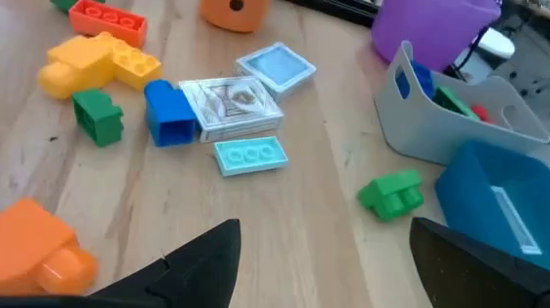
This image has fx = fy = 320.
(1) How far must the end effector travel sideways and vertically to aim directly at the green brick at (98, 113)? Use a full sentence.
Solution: Depth aside, aligning with the green brick at (98, 113) needs a move of 15.8cm to the left and 1.7cm up.
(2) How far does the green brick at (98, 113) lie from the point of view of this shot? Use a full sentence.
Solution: Along the camera's viewing axis, the green brick at (98, 113) is 23.5cm out.
